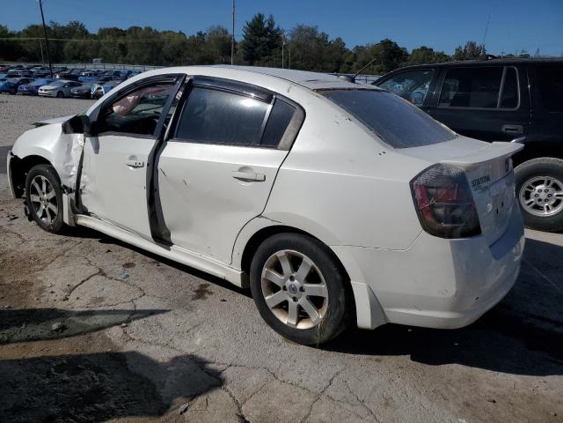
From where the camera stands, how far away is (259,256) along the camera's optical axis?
3.07 metres

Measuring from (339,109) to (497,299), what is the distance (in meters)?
1.49

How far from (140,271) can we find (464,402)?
2732 mm

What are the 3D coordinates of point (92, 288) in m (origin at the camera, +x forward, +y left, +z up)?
(3.73, 1.50, -0.61)

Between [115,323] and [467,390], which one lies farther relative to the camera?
[115,323]

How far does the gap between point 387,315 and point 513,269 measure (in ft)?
2.96

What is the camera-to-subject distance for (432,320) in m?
2.60

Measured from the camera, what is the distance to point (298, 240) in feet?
9.34

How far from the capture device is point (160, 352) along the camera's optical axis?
2.91 metres

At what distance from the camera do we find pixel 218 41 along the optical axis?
79062 millimetres

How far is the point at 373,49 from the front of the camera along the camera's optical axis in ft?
222

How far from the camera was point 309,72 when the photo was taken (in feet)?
12.4

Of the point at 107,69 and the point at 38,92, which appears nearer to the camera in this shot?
the point at 38,92

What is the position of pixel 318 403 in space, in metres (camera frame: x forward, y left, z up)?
(2.52, -0.20, -1.03)

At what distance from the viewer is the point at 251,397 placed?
2.55m

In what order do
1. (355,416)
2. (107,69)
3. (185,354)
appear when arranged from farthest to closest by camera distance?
(107,69) → (185,354) → (355,416)

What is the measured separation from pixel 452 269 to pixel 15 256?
379cm

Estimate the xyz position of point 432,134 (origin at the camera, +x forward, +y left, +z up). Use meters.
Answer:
(3.36, -1.08, 0.55)

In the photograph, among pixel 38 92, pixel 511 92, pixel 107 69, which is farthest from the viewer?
pixel 107 69

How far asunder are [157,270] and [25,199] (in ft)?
6.29

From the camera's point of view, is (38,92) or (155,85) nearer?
(155,85)

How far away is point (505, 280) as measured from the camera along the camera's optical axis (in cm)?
283

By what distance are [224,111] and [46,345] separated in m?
1.92
